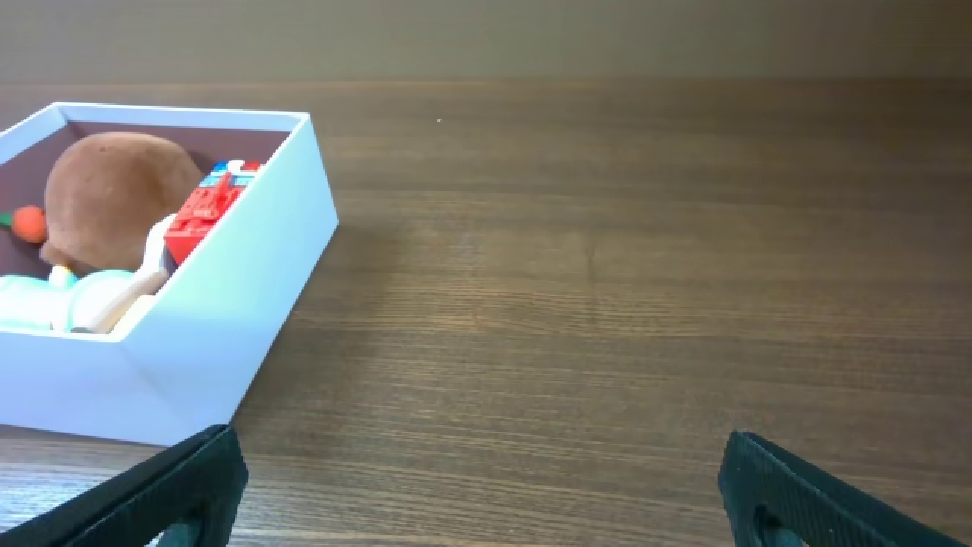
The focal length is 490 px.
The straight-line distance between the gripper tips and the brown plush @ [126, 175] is 30.5 cm.
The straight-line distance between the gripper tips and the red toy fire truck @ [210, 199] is 26.8 cm.
